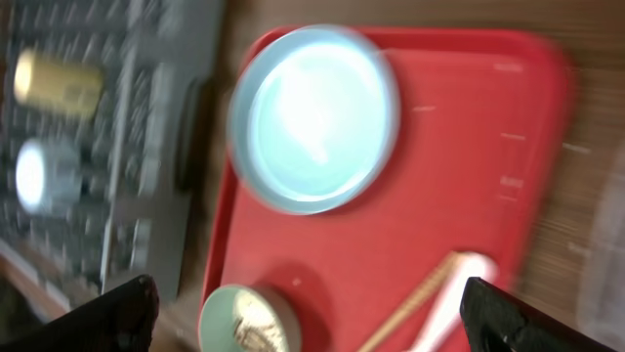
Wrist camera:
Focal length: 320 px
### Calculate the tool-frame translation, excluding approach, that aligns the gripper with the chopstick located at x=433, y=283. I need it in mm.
right: 106 / down: 127

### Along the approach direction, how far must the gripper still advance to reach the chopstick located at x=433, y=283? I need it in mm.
139

